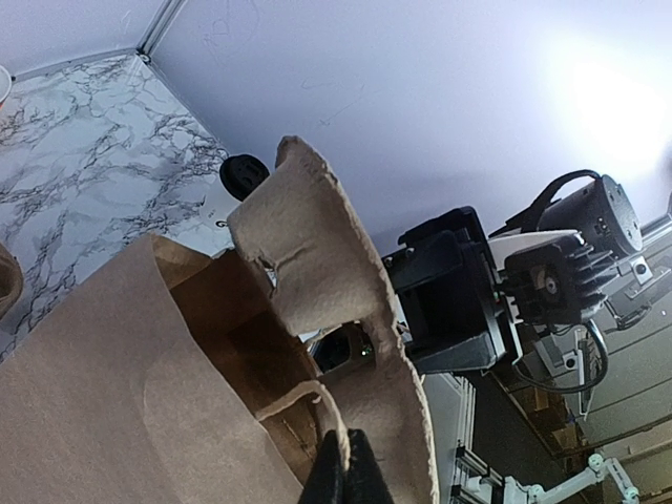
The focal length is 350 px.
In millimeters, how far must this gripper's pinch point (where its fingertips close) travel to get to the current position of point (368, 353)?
75

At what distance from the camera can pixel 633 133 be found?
0.49 metres

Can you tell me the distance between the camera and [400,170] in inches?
26.93

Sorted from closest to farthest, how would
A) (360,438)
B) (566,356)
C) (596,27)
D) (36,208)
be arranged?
(360,438), (36,208), (596,27), (566,356)

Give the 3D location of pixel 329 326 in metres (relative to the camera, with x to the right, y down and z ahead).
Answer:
(-0.006, 0.029, 0.150)

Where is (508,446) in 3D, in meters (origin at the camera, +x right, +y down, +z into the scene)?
(1.497, 1.693, 2.654)

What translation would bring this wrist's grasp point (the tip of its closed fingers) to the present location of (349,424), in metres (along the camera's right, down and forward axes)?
(0.002, 0.024, 0.060)

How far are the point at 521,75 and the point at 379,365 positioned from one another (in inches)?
23.72

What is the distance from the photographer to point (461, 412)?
2.890ft

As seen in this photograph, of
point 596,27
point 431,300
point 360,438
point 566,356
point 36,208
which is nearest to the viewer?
point 360,438

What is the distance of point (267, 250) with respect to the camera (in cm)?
15.4

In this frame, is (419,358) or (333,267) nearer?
(333,267)

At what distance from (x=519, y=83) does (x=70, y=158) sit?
754mm

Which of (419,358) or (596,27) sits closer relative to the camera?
(419,358)

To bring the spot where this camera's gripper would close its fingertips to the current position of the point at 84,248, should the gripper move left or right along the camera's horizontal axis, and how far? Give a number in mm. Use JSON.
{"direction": "left", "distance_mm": 346}

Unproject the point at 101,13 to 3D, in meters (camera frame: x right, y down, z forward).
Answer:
(-0.450, -0.458, 0.444)

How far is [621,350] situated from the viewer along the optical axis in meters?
2.46

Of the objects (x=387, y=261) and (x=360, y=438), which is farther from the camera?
(x=387, y=261)

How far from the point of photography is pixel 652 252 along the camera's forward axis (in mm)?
564

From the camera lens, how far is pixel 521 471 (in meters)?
2.62

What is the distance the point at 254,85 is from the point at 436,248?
25.09 inches

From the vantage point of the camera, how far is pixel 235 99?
68.5cm

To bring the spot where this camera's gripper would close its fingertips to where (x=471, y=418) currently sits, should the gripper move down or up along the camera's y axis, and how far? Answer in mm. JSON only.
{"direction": "down", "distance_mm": 406}

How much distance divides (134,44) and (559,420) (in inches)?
173.70

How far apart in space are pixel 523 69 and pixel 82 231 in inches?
29.43

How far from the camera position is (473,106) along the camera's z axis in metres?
0.58

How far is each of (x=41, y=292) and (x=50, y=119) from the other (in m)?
0.30
